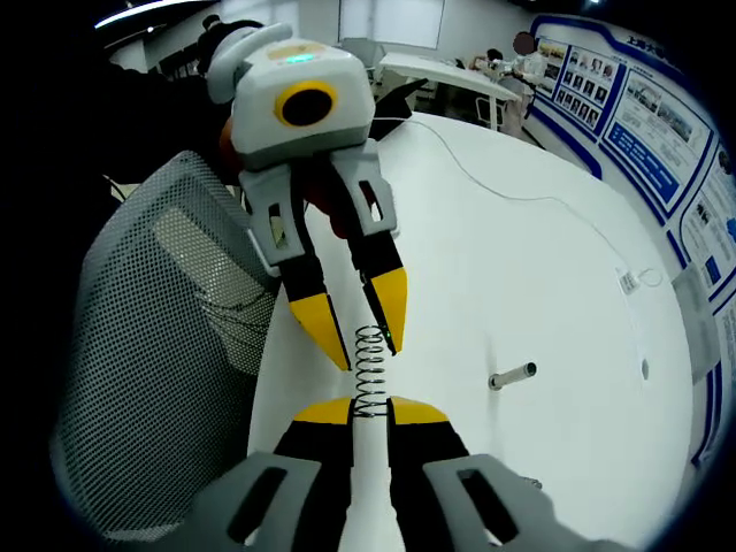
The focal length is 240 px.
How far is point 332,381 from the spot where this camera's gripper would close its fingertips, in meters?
0.08

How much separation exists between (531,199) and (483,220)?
165mm

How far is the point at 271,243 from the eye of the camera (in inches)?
4.58

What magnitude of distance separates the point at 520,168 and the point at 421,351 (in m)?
0.49

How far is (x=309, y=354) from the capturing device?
8.10 inches

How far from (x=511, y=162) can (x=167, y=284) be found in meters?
0.63

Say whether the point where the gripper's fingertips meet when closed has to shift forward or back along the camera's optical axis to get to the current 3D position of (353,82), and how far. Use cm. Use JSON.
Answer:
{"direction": "back", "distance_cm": 5.0}

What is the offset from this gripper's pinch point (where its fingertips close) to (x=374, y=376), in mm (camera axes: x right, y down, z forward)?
(-2, 18, 75)

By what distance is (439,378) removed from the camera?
0.660 feet

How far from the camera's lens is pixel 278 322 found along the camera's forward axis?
0.22m

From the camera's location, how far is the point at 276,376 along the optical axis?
193 millimetres

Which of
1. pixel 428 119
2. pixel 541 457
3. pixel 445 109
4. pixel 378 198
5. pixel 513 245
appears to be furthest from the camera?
pixel 445 109

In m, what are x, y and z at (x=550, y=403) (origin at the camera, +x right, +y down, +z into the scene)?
(0.190, 0.127, 0.186)

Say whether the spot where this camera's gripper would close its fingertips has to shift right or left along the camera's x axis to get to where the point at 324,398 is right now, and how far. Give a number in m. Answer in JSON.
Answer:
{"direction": "left", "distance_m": 0.044}

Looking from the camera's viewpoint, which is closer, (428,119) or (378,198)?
(378,198)

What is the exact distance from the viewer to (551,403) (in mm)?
186

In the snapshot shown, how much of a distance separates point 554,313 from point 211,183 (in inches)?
15.64

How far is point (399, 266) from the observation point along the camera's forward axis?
0.426ft

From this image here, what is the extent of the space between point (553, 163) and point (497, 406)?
700 mm

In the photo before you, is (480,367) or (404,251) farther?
(404,251)

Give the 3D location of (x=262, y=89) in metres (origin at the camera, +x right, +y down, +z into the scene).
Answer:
(-0.042, -0.076, 0.064)

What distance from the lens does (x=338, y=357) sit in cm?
12.6

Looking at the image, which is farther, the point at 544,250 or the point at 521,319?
the point at 544,250

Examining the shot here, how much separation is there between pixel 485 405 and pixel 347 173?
0.22 meters

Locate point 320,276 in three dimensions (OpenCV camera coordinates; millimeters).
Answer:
(-27, -4, 125)

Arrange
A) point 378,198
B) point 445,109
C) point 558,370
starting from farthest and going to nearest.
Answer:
point 445,109
point 558,370
point 378,198

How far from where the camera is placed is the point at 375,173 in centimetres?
12.7
